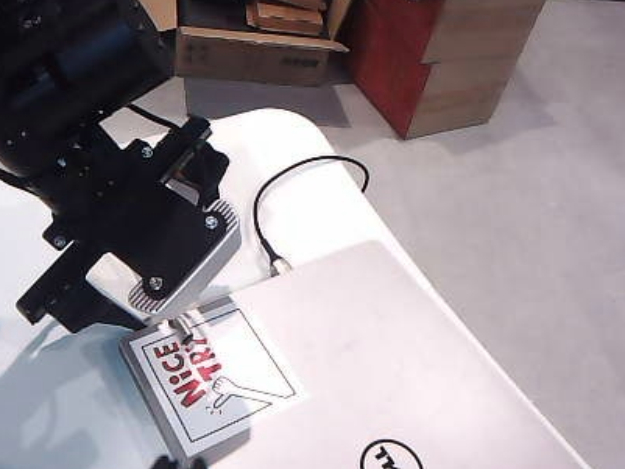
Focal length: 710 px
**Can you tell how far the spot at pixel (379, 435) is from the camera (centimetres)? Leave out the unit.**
46.6

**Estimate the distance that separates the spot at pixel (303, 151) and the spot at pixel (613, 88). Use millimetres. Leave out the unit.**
1826

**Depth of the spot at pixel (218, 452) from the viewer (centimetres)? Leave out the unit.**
43.6

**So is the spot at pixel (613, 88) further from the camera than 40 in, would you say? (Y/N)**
Y

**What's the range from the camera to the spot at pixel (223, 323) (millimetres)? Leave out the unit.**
500

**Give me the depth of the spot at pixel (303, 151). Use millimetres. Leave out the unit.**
672

